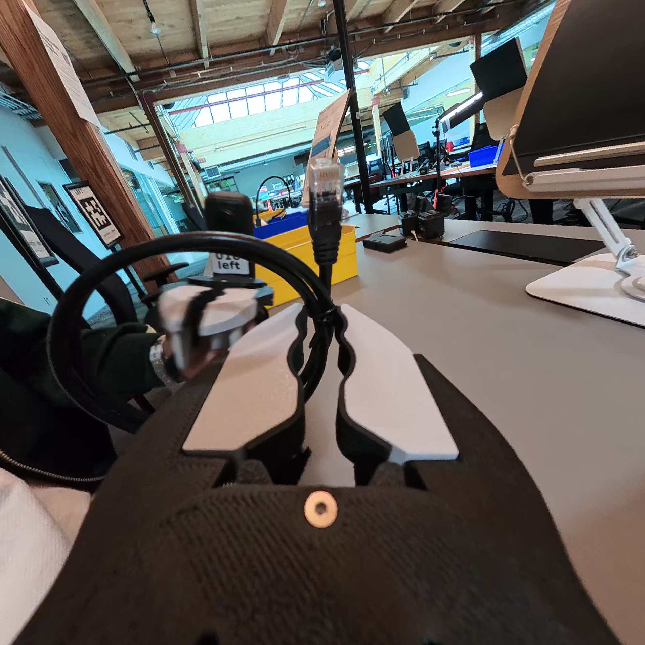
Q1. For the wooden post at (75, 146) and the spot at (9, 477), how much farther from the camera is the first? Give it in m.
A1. 1.190 meters

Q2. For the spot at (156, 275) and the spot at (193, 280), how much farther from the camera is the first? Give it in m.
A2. 1.160 meters

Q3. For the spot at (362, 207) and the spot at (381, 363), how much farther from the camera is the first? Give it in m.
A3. 4.539 meters

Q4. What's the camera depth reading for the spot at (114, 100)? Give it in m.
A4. 4.613 meters

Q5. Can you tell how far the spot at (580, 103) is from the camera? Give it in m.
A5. 0.255 meters

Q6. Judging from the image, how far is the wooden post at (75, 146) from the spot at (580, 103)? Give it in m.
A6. 2.057 meters

